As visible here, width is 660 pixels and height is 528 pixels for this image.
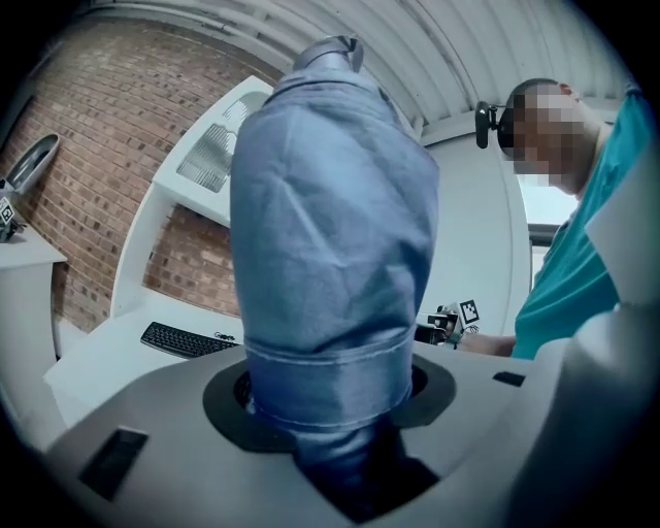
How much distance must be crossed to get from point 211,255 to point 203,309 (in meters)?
0.281

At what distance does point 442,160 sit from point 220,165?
5.415ft

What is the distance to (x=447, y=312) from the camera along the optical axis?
30.8 centimetres

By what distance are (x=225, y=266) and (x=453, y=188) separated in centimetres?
163.4

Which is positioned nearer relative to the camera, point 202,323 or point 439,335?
point 439,335

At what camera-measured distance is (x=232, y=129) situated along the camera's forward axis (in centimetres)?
42.8

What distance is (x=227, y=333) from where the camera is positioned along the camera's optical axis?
25.13 inches

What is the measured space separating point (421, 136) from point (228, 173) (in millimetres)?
1699

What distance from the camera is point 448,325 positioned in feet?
0.978

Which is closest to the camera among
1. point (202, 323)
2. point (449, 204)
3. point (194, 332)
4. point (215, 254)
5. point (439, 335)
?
point (439, 335)

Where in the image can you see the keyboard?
(186,339)

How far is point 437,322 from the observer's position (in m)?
0.304

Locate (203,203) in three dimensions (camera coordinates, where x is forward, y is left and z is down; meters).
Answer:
(0.419, 0.418, -0.197)

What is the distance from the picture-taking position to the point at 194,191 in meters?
0.394

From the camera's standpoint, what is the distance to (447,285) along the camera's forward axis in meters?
0.810

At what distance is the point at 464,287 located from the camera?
0.736 m

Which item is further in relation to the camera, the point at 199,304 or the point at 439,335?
the point at 199,304

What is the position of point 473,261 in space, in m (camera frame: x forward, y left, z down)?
(0.739, -0.871, -0.007)
